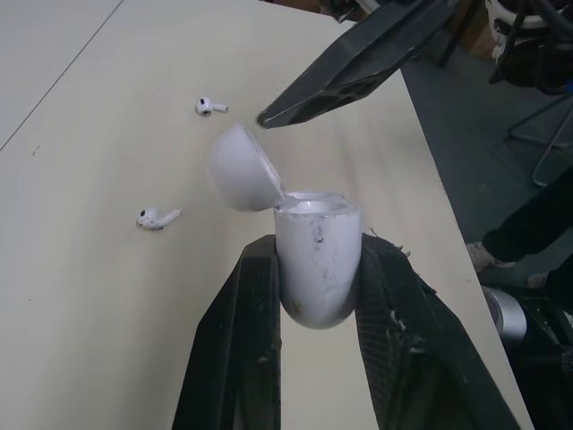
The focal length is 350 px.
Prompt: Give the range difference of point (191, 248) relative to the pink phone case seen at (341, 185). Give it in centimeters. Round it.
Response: I can't tell, because I don't see any pink phone case.

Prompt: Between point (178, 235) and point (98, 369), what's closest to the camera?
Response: point (98, 369)

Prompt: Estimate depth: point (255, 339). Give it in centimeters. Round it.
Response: 6 cm

